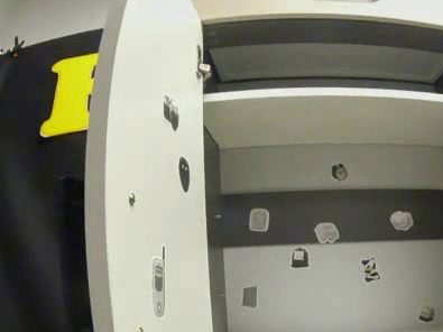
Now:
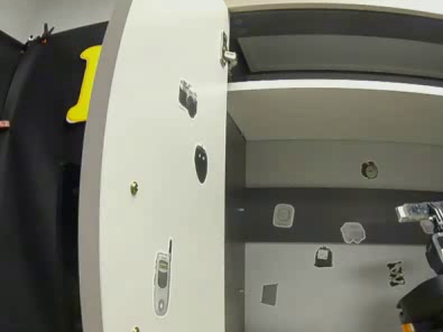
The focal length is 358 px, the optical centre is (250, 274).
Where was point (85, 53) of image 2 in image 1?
[57, 66]
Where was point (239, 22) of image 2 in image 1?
[212, 34]
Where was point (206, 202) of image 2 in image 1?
[191, 210]
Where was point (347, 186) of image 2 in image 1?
[318, 189]
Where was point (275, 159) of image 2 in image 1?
[248, 166]
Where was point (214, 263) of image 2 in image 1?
[200, 267]
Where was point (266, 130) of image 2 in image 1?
[238, 138]
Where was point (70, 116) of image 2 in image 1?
[44, 130]
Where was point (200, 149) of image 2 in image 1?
[182, 160]
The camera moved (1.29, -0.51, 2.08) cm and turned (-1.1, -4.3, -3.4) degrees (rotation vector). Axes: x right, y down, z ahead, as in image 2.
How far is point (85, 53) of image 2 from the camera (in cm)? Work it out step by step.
Same point in image 1: (57, 66)
Lens distortion: too large to triangulate
Estimated depth ~ 81.4 cm
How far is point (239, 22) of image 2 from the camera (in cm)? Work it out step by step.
Same point in image 1: (212, 34)
Lens distortion: too large to triangulate
Estimated depth ~ 43.3 cm
